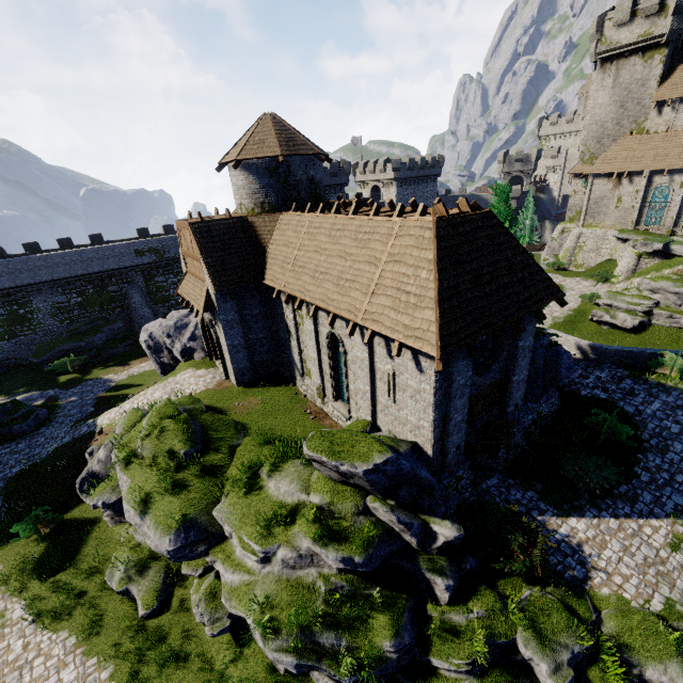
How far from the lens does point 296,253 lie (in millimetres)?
16281

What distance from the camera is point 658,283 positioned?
25.2m

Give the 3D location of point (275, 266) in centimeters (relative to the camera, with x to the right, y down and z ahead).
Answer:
(-338, -387, 1758)

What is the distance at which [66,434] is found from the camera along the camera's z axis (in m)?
22.1

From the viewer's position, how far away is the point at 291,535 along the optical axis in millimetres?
10523

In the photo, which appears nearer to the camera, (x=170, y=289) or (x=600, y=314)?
(x=600, y=314)

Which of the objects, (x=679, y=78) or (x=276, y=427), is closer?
(x=276, y=427)

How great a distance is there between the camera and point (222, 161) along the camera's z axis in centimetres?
1909

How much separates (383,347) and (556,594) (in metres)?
9.35

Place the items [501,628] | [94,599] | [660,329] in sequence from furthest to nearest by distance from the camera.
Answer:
[660,329] → [94,599] → [501,628]

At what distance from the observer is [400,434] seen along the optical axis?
1303cm

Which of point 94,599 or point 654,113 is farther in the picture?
point 654,113

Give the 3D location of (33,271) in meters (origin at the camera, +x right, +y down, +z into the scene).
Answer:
(-31.02, -7.04, 34.41)

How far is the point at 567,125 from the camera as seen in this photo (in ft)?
226

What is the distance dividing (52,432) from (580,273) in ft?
164

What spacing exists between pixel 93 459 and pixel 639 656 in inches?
909

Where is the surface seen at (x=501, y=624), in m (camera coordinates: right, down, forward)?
(4.60, 8.17, 9.85)

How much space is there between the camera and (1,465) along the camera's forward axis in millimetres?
21109

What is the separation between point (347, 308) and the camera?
12.6 metres

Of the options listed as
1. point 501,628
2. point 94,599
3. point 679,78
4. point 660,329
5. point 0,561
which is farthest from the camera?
point 679,78

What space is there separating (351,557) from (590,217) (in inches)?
1763

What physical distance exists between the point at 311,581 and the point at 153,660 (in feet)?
22.8

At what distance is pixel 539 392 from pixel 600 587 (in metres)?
7.26
